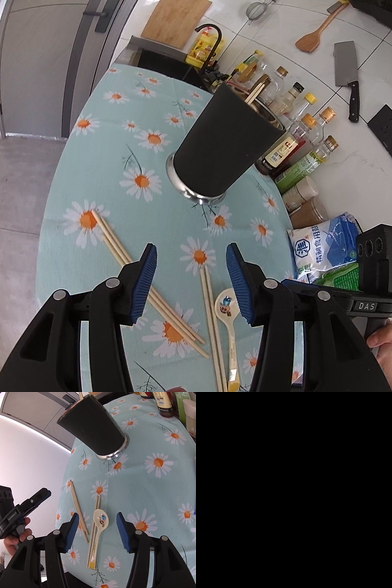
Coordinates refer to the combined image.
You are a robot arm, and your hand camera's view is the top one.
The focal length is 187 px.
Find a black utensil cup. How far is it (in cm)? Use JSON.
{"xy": [222, 147], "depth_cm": 22.2}
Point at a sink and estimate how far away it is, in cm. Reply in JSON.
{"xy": [167, 63], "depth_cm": 80.4}
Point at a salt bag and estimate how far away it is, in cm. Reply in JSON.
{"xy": [324, 247], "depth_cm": 31.4}
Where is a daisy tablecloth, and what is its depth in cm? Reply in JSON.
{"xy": [143, 145], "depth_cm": 30.2}
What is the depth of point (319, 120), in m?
0.35
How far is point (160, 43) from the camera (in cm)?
72.2
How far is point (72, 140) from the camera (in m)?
0.23
